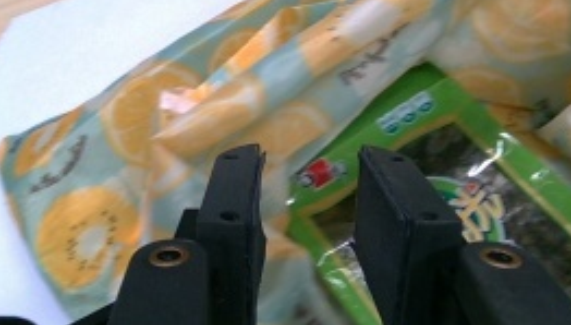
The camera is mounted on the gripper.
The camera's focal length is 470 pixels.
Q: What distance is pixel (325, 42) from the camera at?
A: 181 millimetres or so.
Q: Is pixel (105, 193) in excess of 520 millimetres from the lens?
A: nope
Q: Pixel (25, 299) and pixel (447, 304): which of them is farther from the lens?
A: Looks like pixel (25, 299).
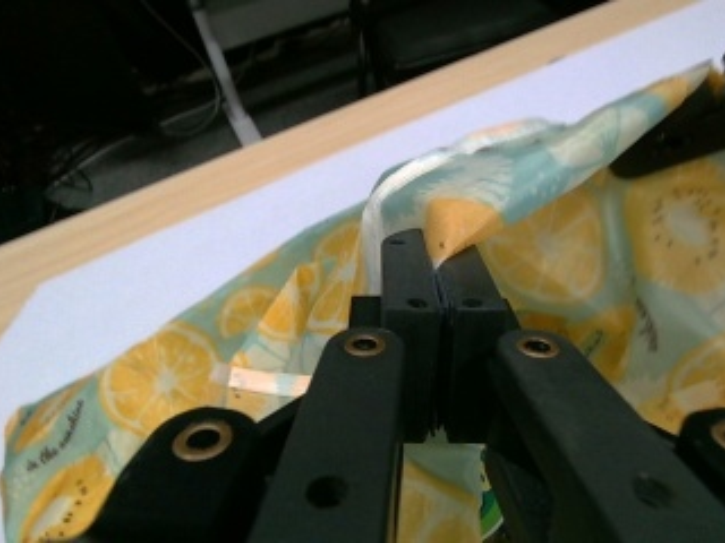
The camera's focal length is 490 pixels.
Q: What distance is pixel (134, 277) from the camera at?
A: 333 millimetres or so.
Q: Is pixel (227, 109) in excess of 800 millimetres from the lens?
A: yep
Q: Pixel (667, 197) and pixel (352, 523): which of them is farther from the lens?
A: Looks like pixel (667, 197).
